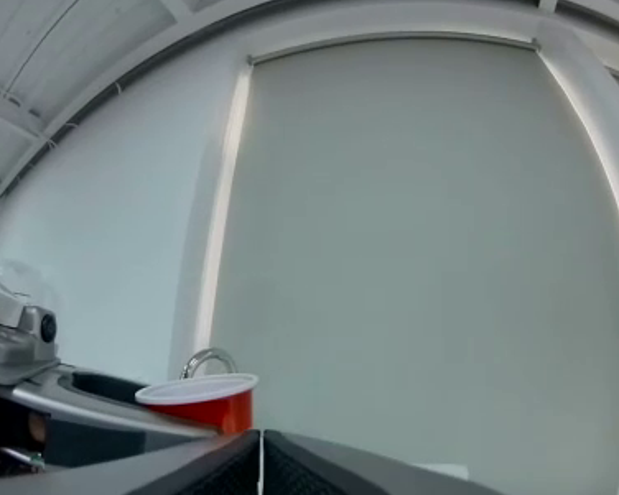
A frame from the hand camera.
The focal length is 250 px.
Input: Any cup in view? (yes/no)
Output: Yes.
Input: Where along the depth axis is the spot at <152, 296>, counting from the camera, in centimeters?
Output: 67
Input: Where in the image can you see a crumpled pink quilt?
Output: Not visible.
